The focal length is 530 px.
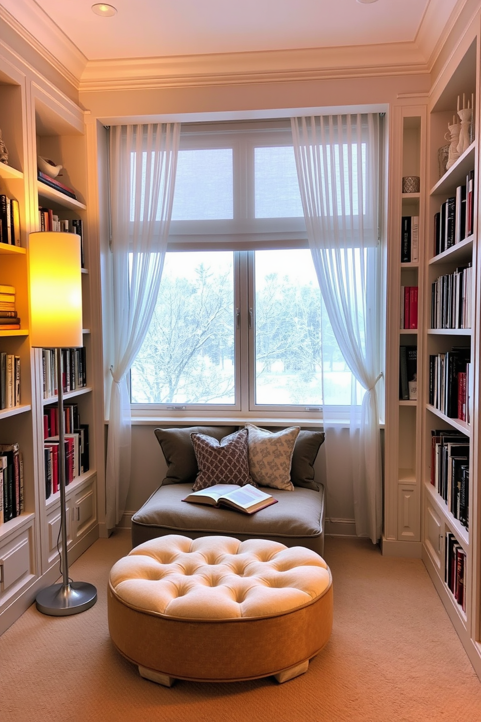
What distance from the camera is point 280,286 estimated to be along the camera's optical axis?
353 centimetres

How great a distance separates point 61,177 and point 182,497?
2087 mm

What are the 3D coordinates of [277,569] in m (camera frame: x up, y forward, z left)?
(-0.89, 2.28, -0.16)

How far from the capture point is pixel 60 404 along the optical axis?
256 centimetres

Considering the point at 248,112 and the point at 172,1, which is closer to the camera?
the point at 172,1

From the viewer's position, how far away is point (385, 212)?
3.19 meters

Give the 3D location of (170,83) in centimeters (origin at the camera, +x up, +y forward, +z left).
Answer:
(164, 314, 41)

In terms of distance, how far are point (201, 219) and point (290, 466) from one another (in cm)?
170

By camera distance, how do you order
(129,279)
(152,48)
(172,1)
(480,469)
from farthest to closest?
(129,279) > (152,48) > (172,1) > (480,469)

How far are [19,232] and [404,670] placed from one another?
2.58 meters

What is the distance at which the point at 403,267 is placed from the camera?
309 centimetres

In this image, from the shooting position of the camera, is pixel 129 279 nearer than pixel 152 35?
No

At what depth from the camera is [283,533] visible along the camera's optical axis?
8.77ft

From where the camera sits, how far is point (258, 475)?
125 inches

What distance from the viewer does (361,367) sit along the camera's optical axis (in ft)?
10.7

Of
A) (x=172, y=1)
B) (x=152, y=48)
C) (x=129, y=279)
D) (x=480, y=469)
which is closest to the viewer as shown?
(x=480, y=469)

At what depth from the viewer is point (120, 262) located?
11.3 ft

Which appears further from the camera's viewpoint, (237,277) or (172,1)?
(237,277)

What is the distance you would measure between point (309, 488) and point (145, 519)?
1016mm

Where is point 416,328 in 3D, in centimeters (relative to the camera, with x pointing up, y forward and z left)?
(19, 308, -102)

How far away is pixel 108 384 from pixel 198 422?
2.10 feet

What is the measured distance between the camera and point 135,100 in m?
3.19

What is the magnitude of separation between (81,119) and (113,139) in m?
0.25
